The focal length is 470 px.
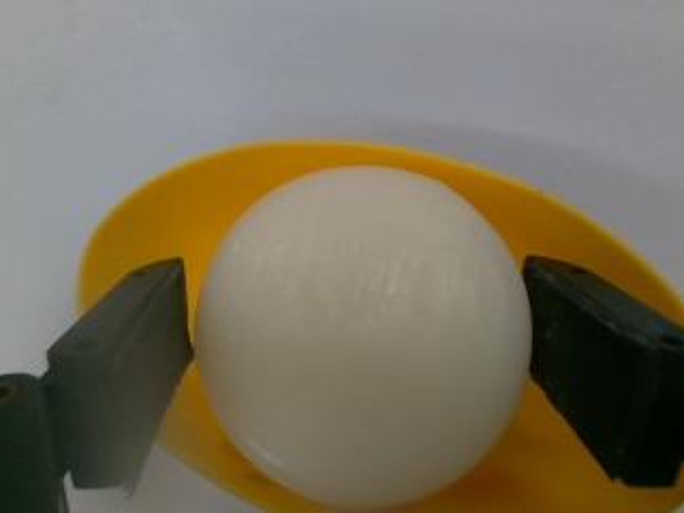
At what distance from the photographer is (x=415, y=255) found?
0.072m

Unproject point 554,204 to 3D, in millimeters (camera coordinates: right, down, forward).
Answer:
(45, -11, 101)

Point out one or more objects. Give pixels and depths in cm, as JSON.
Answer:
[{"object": "white ball", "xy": [362, 334], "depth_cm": 6.8}]

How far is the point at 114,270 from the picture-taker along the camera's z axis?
4.18 inches

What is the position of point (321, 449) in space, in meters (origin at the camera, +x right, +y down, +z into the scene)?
(-0.003, 0.029, 0.069)

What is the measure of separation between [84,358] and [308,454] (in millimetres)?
35

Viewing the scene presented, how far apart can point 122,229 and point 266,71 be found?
9.6 centimetres

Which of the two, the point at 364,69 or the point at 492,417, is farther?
the point at 364,69

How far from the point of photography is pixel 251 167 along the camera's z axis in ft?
0.359

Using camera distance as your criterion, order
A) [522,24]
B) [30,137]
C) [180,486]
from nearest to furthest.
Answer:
[180,486] → [522,24] → [30,137]

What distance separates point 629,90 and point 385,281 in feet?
0.435

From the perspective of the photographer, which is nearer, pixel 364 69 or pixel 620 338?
pixel 620 338

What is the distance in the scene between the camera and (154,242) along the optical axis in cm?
11.3

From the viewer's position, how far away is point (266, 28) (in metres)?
0.180

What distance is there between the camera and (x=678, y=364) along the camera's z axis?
0.065 meters

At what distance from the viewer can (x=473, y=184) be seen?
10.6cm

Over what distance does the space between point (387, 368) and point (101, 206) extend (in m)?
0.148

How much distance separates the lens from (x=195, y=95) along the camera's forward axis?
0.583 feet
